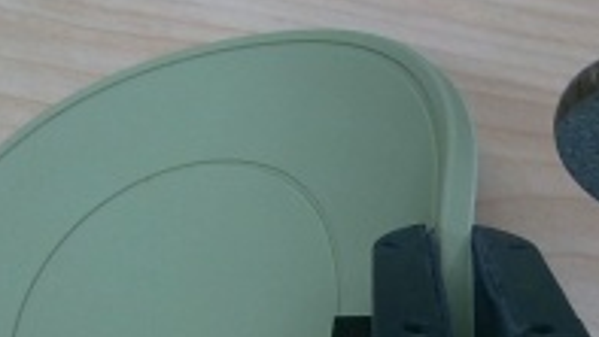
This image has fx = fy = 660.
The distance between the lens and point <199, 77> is 18 cm.
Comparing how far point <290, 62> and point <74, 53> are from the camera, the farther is point <74, 53>.
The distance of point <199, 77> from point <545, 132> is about 9 cm.
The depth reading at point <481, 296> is 9 cm.
